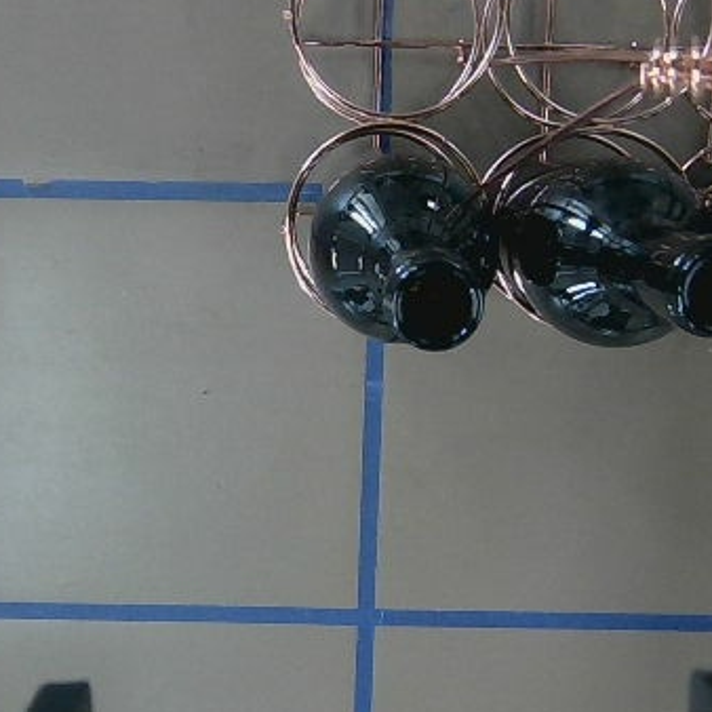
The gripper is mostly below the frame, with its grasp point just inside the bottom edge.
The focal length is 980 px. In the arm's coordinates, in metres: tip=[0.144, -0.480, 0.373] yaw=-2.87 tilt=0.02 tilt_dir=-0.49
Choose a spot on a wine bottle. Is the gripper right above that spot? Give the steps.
Wine bottle: pixel (403, 253)
Going straight down, the gripper lands at: (344, 373)
Offset right in the picture ≈ 0.016 m
Offset up in the picture ≈ 0.069 m
Picture right, in the arm's axes = (cos(yaw), sin(yaw)) = (cos(-2.87), sin(-2.87)) = (-0.963, -0.268)
Picture up, in the arm's axes = (-sin(yaw), cos(yaw)) = (0.268, -0.963)
Move = offset right * picture right + offset up * picture up = 0.016 * (-0.963, -0.268) + 0.069 * (0.268, -0.963) = (0.003, -0.071) m
New position = tip + move = (0.144, -0.480) + (0.003, -0.071) = (0.147, -0.551) m
Distance to move = sqrt(0.003^2 + (-0.071)^2) = 0.071 m
Lined up (within 0.02 m)? 0.071 >= 0.02, so no
